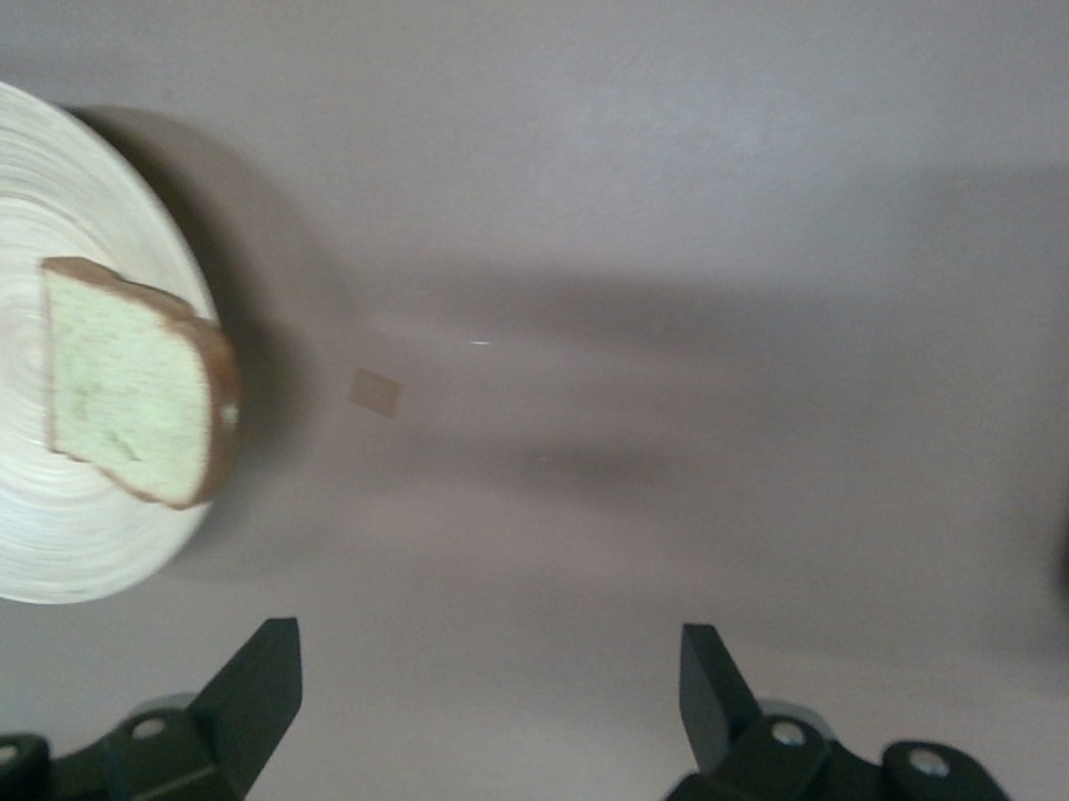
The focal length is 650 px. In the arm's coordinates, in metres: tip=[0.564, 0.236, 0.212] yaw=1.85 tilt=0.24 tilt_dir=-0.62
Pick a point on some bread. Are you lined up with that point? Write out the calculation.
Bread: at (142, 396)
Where the gripper would land: (585, 411)
Gap right in the picture ≈ -0.246 m
Gap up in the picture ≈ 0.013 m
Picture right, in the arm's axes = (cos(yaw), sin(yaw)) = (cos(1.85), sin(1.85)) = (-0.276, 0.961)
Picture up, in the arm's axes = (-sin(yaw), cos(yaw)) = (-0.961, -0.276)
Move = gap right × picture right + gap up × picture up = -0.246 × (-0.276, 0.961) + 0.013 × (-0.961, -0.276) = (0.055, -0.240) m
Goal = tip + move = (0.564, 0.236) + (0.055, -0.240) = (0.619, -0.004) m
Distance to move = √(0.055² + (-0.240)²) = 0.246 m
Lined up (within 0.02 m)? 0.246 ≥ 0.02, so no
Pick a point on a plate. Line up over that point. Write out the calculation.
Plate: at (79, 541)
Where the gripper would land: (585, 411)
Gap right in the picture ≈ -0.333 m
Gap up in the picture ≈ -0.095 m
Picture right, in the arm's axes = (cos(yaw), sin(yaw)) = (cos(1.85), sin(1.85)) = (-0.276, 0.961)
Picture up, in the arm's axes = (-sin(yaw), cos(yaw)) = (-0.961, -0.276)
Move = gap right × picture right + gap up × picture up = -0.333 × (-0.276, 0.961) + (-0.095) × (-0.961, -0.276) = (0.183, -0.294) m
Goal = tip + move = (0.564, 0.236) + (0.183, -0.294) = (0.747, -0.058) m
Distance to move = √(0.183² + (-0.294)²) = 0.346 m
Lined up before moving (within 0.02 m)? 0.346 ≥ 0.02, so no
